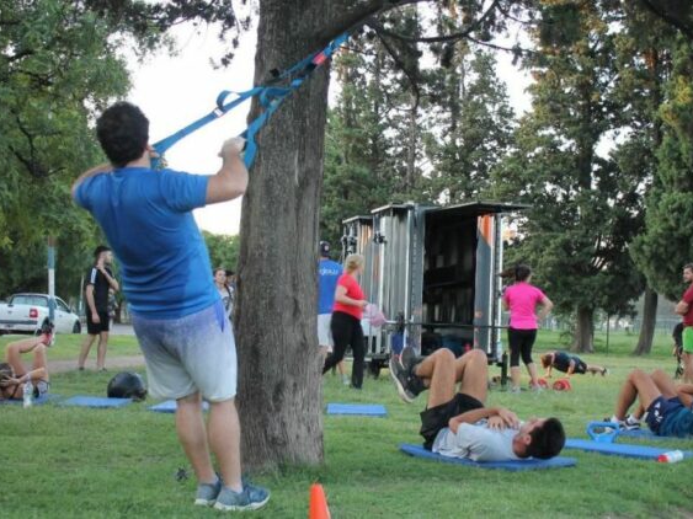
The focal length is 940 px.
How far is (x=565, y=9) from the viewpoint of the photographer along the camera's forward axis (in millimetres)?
7730

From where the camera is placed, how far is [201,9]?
31.6ft

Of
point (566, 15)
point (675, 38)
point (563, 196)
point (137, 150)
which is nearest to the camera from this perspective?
point (137, 150)

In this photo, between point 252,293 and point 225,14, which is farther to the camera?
point 225,14

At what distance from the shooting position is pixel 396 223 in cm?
1609

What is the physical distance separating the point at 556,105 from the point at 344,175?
503 inches

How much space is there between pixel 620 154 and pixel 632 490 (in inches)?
1270

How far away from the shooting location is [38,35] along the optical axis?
16.6 meters

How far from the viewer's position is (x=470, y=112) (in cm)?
4449

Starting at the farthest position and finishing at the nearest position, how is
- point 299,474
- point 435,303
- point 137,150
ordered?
point 435,303
point 299,474
point 137,150

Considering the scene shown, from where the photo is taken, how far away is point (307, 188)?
6.12 meters

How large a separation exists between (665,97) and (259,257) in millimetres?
29274

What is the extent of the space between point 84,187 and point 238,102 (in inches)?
41.1

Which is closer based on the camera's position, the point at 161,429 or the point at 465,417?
the point at 465,417

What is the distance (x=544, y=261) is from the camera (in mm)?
36482

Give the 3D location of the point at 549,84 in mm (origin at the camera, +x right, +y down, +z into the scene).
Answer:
(7896, -6823, 36195)

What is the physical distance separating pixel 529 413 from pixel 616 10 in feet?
14.3

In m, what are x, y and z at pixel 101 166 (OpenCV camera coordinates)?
(-1.27, -0.48, 4.95)

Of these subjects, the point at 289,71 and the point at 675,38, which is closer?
the point at 289,71

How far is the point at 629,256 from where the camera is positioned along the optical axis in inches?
1419

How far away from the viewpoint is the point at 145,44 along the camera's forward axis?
11.0 metres

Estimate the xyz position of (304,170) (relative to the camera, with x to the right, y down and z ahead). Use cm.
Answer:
(-27, -58, 611)

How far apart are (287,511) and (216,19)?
20.8 ft
